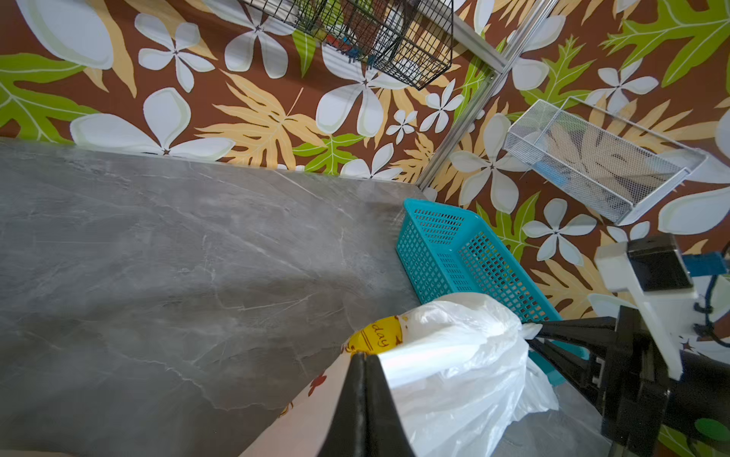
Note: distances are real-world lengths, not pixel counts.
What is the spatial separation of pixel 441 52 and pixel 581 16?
326mm

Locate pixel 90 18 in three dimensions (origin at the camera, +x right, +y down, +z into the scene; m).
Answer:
(-0.350, -0.249, 0.327)

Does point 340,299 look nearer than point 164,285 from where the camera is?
No

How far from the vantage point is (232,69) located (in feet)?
1.426

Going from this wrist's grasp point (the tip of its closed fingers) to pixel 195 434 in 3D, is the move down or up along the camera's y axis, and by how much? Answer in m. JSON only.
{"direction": "down", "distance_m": 0.132}

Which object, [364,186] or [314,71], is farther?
[364,186]

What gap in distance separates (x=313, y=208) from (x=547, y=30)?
2.317 feet

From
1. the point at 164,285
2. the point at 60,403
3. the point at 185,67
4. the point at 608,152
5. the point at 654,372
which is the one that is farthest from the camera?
the point at 608,152

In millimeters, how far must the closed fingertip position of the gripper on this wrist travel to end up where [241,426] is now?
245

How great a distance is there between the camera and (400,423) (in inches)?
2.53

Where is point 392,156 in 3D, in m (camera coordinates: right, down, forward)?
(0.089, -0.197, 0.772)

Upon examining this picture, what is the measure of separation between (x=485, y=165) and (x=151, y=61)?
2.551 feet

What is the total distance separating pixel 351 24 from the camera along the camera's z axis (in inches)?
18.21

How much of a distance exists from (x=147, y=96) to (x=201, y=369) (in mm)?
402

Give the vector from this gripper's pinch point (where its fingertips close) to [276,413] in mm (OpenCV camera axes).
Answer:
(-94, 139, 181)

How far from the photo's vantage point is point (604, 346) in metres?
0.212

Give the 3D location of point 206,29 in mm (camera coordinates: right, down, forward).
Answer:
(-237, -277, 385)

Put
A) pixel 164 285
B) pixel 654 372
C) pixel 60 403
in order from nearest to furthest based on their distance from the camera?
pixel 654 372
pixel 60 403
pixel 164 285

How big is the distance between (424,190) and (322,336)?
27.15 inches

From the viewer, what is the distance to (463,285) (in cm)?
59.4

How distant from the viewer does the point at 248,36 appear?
16.27 inches

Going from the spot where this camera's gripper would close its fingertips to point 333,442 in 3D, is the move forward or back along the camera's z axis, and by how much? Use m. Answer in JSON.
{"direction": "back", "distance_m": 0.036}

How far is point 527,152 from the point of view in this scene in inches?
21.52

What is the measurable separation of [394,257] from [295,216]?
0.221 meters

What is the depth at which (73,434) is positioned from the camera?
0.677 feet

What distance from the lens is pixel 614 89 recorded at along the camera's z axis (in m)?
0.535
